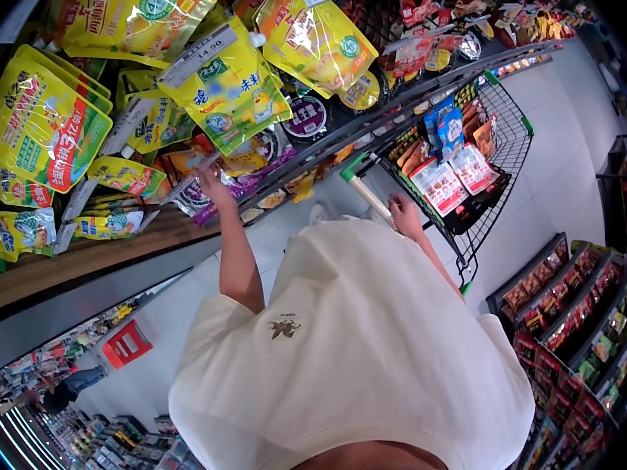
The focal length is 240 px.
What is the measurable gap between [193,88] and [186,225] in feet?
2.590

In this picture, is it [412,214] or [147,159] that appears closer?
[147,159]

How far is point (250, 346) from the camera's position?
0.699 feet

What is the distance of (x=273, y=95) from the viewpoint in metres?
0.337

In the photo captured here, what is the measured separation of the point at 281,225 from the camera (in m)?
1.794

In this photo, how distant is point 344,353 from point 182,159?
2.184ft

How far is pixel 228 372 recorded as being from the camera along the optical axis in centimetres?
19.0

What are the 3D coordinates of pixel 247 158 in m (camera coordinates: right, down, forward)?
(-0.176, -0.207, 0.612)

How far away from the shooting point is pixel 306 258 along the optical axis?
39.6 cm

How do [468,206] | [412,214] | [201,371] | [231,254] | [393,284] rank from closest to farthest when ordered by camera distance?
[201,371]
[393,284]
[231,254]
[412,214]
[468,206]

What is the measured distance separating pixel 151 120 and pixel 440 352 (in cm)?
51.6

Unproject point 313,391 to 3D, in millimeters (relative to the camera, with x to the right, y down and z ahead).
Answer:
(2, 127, 166)

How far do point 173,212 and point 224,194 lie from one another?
51.1 centimetres

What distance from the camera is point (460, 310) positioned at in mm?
234

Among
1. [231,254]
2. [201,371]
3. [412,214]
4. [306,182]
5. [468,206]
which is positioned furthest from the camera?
[306,182]

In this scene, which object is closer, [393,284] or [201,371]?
[201,371]

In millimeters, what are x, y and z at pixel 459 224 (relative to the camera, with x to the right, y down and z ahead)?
(573, -43, 823)

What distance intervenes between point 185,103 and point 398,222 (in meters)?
0.528

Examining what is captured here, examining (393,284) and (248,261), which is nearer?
(393,284)

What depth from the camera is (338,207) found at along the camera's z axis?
1.673 meters

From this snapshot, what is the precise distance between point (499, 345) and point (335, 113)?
36.23 inches

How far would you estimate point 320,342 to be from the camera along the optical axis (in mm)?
207

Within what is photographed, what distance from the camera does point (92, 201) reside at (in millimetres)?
361
